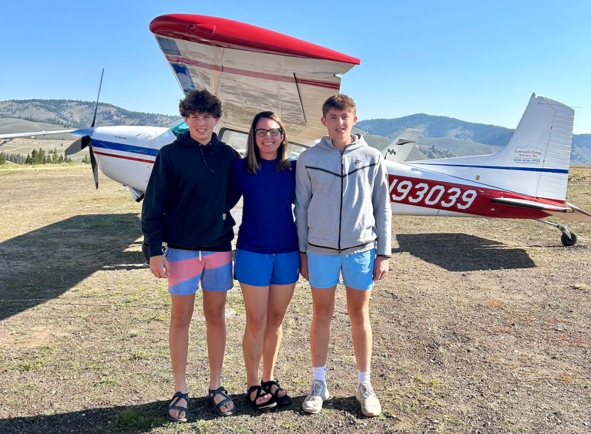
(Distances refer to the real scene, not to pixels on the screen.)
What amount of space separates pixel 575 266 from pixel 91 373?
5892 millimetres

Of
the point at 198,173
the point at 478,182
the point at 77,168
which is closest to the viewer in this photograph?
the point at 198,173

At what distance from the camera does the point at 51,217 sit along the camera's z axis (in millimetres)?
9109

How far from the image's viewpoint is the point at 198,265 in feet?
7.48

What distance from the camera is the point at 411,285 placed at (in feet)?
16.3

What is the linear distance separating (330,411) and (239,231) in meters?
1.15

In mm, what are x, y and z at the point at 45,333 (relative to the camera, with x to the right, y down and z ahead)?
(-2049, 955, 3479)

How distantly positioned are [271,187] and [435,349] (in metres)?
1.97

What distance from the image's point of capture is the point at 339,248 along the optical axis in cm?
232

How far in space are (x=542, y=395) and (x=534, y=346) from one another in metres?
0.82

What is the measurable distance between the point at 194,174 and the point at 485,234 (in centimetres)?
719

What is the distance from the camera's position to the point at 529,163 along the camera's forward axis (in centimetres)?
668

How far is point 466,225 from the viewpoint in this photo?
8.90 m

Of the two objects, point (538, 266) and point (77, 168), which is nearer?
point (538, 266)

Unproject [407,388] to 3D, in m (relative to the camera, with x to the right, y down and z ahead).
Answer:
(0.71, 1.09, 2.68)

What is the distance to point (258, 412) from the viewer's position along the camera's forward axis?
239 cm

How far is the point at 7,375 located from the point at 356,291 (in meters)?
2.36

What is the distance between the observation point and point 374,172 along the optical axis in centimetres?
236

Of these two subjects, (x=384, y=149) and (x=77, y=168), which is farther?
(x=77, y=168)

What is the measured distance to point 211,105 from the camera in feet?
7.41

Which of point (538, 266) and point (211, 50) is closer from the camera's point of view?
point (211, 50)

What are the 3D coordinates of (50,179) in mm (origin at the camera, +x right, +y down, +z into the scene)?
(-9541, -1450, 16500)

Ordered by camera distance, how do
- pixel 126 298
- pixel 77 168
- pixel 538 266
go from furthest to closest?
pixel 77 168
pixel 538 266
pixel 126 298
